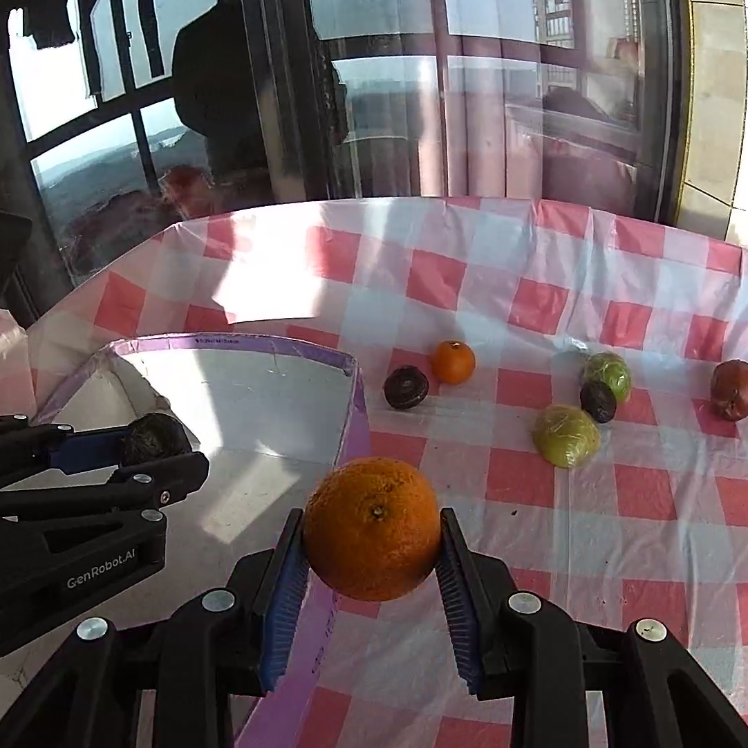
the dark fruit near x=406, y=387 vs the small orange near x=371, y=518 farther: dark fruit
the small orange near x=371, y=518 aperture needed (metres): 0.035
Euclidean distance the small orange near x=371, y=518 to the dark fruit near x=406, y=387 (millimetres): 298
